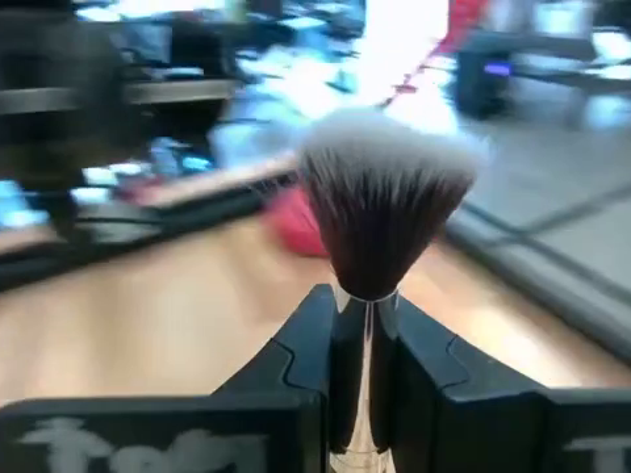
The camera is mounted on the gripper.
**Question:** How far away from the viewer does point 555,116 sit? Tell me briefly.
**Answer:** 310.5 cm, roughly.

**Question:** Compute the depth difference, point 61,105 minus the silvery ferrule near 362,313. Tell me briefly.
**Answer:** Depth difference is 9.2 cm.

**Question:** Estimate depth: point 246,267. Tell me briefly.
**Answer:** Close to 45.9 cm.

